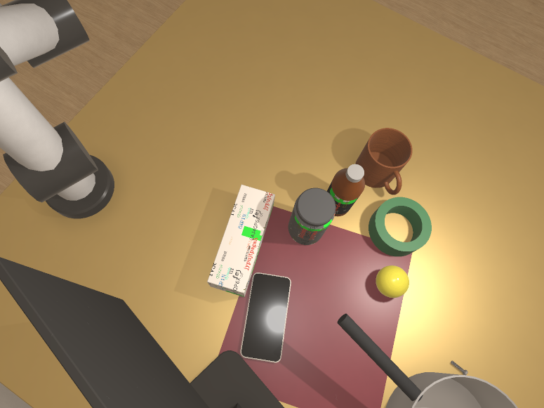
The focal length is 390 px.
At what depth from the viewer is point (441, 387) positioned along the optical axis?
72.6cm

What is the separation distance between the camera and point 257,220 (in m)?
0.751

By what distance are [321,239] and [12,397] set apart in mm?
751

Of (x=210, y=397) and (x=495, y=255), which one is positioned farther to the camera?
(x=495, y=255)

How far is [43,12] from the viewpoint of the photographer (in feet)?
2.086

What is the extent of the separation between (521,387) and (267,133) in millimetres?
710

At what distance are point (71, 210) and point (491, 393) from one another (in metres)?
0.827

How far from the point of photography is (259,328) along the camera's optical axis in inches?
29.09

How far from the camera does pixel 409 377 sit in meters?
0.729

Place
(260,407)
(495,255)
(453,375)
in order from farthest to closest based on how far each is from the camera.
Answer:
(495,255) > (260,407) > (453,375)

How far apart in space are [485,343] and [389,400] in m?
0.222

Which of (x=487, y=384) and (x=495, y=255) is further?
(x=495, y=255)

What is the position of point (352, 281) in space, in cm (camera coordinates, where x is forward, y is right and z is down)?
(78.6, 16.1, 15.6)

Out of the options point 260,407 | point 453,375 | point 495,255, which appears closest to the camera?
point 453,375

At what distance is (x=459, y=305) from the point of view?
782mm

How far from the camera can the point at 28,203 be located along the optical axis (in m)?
0.806

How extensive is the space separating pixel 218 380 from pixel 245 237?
262mm

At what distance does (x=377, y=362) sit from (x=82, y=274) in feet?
1.858

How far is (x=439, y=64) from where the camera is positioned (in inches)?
38.57

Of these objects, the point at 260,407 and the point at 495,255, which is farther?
the point at 495,255

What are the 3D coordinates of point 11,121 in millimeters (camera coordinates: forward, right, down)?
(543, -362, -115)

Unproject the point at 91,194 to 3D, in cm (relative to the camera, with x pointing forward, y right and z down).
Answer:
(78.3, -36.2, -2.0)

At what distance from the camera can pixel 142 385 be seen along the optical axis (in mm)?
402
